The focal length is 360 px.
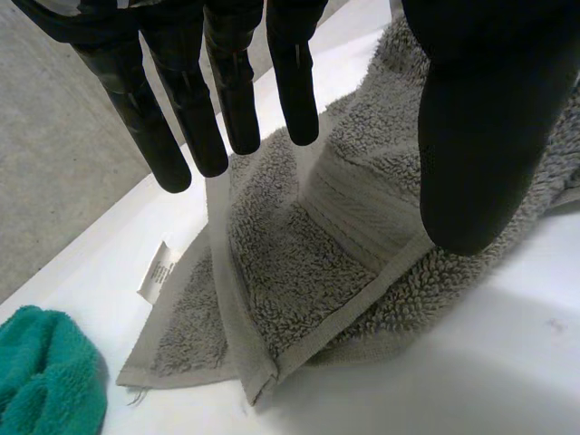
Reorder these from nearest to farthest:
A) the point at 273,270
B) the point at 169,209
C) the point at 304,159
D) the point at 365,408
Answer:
the point at 365,408
the point at 273,270
the point at 304,159
the point at 169,209

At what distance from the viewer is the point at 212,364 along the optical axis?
16.5 centimetres

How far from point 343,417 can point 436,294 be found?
0.05 metres

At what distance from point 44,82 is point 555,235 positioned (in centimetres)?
62.3

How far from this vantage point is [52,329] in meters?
0.26

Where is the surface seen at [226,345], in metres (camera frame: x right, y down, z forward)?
(-0.031, 0.059, 0.168)

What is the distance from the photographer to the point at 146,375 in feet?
0.60

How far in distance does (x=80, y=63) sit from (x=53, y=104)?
74mm

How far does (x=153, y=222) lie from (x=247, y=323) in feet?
0.86

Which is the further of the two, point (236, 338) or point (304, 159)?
point (304, 159)

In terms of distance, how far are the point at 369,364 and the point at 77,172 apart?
566 mm

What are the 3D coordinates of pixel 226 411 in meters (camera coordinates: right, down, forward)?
(-0.026, 0.078, 0.144)

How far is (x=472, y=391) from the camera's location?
0.10 meters

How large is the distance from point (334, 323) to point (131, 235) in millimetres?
316

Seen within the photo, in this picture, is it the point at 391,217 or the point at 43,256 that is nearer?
the point at 391,217

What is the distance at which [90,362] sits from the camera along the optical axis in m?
0.20

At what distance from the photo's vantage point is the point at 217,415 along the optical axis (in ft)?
0.48

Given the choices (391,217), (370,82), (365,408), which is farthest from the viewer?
(370,82)

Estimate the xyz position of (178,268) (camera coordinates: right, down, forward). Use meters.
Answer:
(-0.073, 0.031, 0.231)

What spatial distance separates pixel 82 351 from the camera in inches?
8.44

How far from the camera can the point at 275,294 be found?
15.7 cm

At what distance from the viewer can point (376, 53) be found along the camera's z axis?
215mm

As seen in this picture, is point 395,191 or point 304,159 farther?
point 304,159
